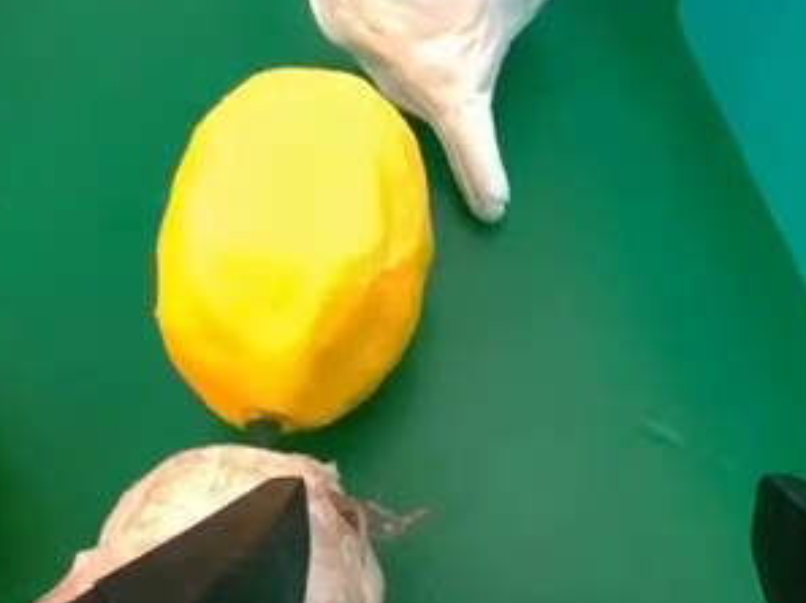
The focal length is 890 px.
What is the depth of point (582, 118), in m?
0.22
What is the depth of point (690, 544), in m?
0.18
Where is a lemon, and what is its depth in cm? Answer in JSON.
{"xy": [297, 224], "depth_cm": 15.0}
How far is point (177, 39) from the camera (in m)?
0.23
